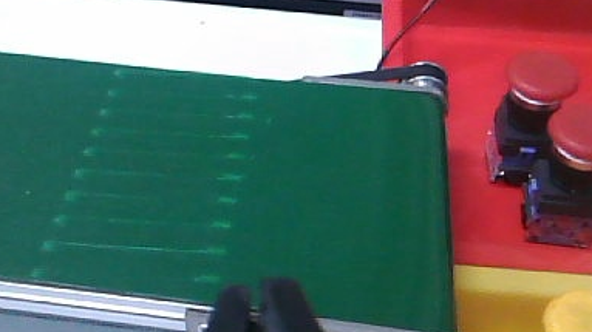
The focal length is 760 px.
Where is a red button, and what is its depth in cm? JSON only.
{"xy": [543, 76], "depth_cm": 41.1}
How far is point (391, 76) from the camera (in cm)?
42.4
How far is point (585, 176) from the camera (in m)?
0.386
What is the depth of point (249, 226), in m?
0.344
